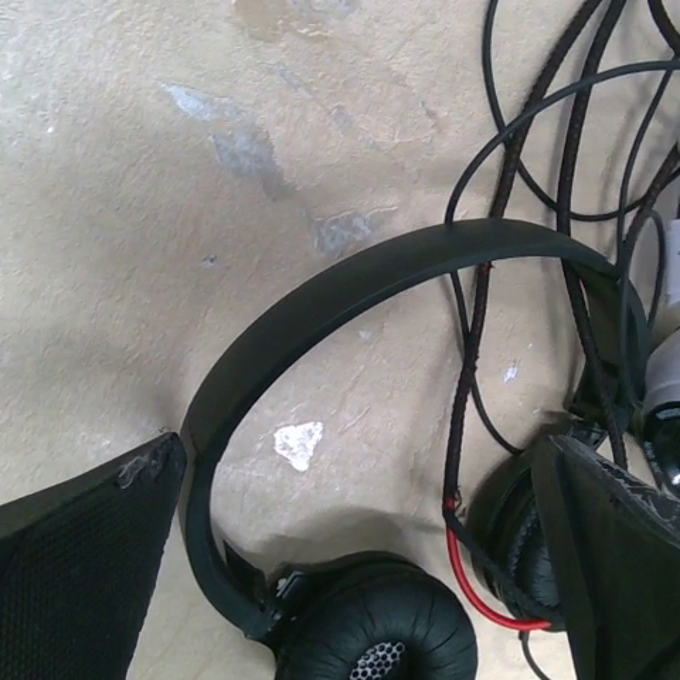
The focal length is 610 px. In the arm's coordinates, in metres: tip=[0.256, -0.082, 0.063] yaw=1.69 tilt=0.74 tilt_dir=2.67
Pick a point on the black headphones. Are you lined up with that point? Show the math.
Black headphones: at (354, 616)
Where the gripper would land if it went straight down: (300, 387)
Offset right in the picture ≈ 0.007 m
Offset up in the picture ≈ -0.070 m
Picture right, in the arm's axes = (cos(yaw), sin(yaw)) = (cos(1.69), sin(1.69)) = (-0.119, 0.993)
Picture up, in the arm's axes = (-sin(yaw), cos(yaw)) = (-0.993, -0.119)
Move = offset right × picture right + offset up × picture up = 0.007 × (-0.119, 0.993) + (-0.070) × (-0.993, -0.119) = (0.069, 0.015) m
Target = tip + move = (0.256, -0.082) + (0.069, 0.015) = (0.325, -0.067) m
Distance to move = √(0.069² + 0.015²) = 0.071 m
Lined up (within 0.02 m)? 0.071 ≥ 0.02, so no
